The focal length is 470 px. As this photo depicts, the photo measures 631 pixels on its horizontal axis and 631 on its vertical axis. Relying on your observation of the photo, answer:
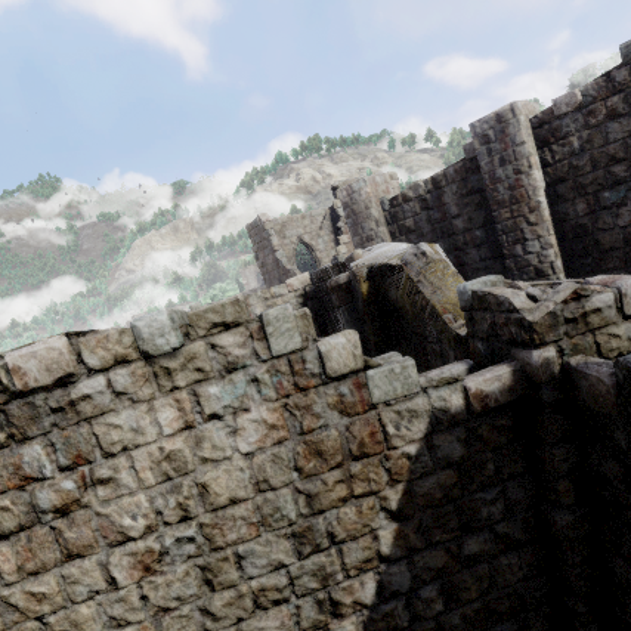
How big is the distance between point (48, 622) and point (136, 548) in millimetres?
1105

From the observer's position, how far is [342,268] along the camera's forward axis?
11135mm

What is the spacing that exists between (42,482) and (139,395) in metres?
1.22

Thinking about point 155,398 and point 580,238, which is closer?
point 155,398

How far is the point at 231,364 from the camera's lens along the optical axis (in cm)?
466

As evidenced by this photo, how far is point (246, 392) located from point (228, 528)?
1.40 meters

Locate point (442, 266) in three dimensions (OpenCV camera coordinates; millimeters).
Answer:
(2039, -732, 7880)

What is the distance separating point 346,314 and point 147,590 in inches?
261

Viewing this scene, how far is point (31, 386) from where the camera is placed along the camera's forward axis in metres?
4.18

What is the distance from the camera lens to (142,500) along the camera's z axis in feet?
14.4

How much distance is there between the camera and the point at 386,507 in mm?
4907

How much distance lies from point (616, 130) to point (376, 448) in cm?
1049

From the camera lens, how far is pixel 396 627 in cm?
494

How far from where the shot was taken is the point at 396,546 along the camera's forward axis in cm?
493

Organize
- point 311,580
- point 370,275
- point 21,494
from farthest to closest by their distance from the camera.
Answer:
point 370,275, point 311,580, point 21,494

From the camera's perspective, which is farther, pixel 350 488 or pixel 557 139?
pixel 557 139

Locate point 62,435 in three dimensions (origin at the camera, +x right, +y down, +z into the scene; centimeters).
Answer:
(-241, 115, 431)

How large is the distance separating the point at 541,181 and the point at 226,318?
10.5m

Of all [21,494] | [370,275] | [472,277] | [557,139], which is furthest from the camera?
[472,277]

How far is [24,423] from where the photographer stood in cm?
423

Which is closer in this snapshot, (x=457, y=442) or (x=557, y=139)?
(x=457, y=442)

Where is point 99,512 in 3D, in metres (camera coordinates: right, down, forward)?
(-2.10, 1.92, 4.31)

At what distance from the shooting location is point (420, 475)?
196 inches
